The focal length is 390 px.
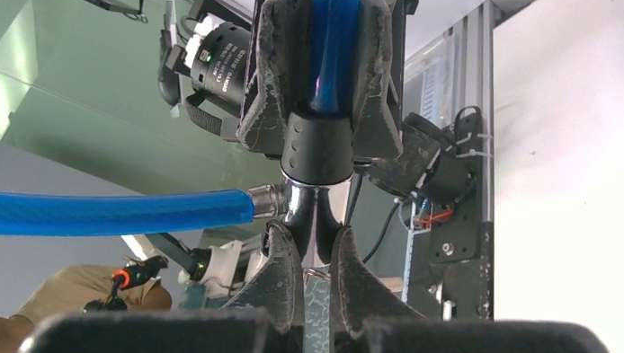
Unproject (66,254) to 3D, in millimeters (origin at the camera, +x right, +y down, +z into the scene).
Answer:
(-1091, 349, 1737)

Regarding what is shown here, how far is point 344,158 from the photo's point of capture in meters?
0.121

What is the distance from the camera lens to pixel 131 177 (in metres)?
1.981

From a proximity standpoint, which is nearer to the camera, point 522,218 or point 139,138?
point 522,218

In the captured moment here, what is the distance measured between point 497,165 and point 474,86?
0.471ft

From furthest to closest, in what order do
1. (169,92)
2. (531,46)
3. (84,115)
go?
(84,115) > (169,92) > (531,46)

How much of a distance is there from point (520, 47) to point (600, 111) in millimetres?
166

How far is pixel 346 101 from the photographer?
112 millimetres

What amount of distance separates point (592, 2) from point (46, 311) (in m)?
1.259

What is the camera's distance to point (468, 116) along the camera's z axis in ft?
1.684

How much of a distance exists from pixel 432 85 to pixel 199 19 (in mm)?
379

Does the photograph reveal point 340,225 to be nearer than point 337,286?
No

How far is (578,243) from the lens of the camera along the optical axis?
33.6 cm

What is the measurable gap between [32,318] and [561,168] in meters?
1.191

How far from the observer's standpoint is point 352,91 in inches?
4.33

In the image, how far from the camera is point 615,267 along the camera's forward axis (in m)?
0.304

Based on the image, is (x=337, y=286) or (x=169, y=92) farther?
(x=169, y=92)

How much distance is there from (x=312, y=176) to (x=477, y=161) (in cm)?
40.1

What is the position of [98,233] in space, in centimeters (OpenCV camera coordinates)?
(-6.2, 1.6, 11.3)

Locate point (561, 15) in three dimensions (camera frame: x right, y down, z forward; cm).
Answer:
(30.0, -19.3, 45.8)

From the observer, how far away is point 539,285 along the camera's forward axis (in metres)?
0.352

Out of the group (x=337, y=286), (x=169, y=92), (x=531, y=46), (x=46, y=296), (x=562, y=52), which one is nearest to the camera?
(x=337, y=286)

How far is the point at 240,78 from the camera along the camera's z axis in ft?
0.831
